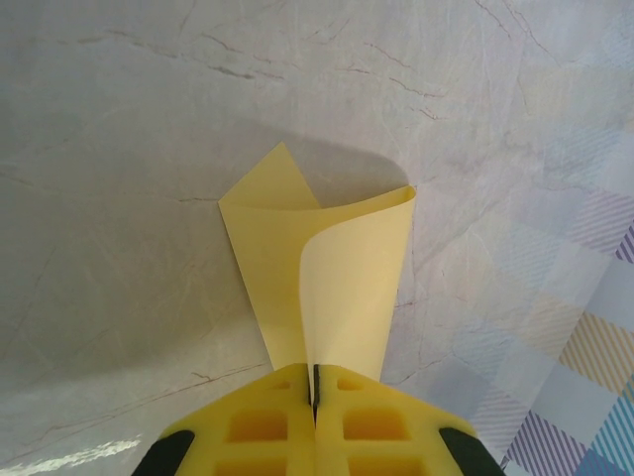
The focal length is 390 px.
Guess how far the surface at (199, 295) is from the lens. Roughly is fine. I'd estimate 0.10 meters.
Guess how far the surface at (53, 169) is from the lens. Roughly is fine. I'd estimate 0.07 meters.
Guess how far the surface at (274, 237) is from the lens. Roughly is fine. I'd estimate 0.10 meters.
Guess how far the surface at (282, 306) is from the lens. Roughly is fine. I'd estimate 0.11 meters.
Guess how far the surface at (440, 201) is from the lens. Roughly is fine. I'd estimate 0.15 meters.
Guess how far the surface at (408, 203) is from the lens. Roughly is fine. I'd estimate 0.13 meters.
